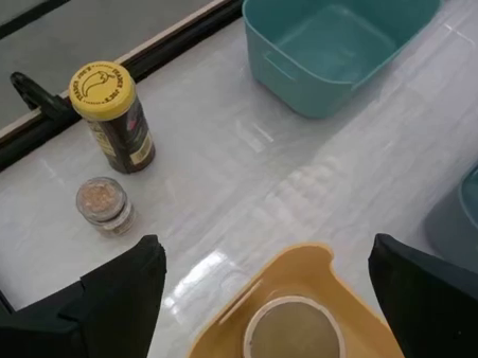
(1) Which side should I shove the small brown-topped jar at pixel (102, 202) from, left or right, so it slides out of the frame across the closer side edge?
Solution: right
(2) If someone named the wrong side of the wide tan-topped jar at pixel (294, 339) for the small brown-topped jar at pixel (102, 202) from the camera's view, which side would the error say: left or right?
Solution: right
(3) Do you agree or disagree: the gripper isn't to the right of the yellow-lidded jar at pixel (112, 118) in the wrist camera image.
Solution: disagree
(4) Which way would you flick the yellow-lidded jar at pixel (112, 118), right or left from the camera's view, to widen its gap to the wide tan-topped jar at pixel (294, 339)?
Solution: left
